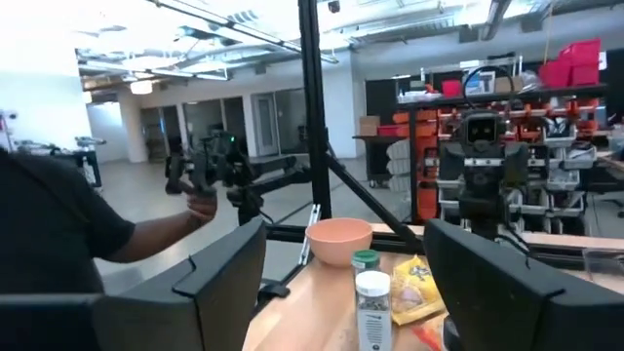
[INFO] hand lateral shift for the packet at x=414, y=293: 144 mm right
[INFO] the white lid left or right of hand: Right
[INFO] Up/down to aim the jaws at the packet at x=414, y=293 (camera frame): Down
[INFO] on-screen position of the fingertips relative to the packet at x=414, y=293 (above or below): Above
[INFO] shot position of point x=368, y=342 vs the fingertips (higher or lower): Lower
